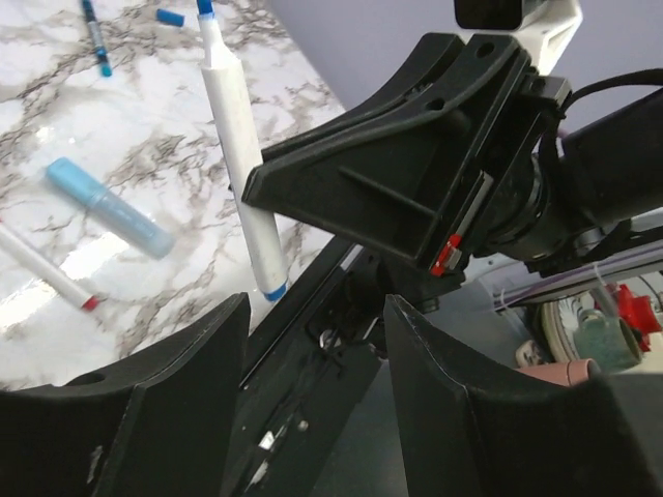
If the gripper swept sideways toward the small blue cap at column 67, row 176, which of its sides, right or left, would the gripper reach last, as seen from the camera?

Left.

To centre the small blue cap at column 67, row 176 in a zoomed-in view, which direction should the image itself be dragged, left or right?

Right.

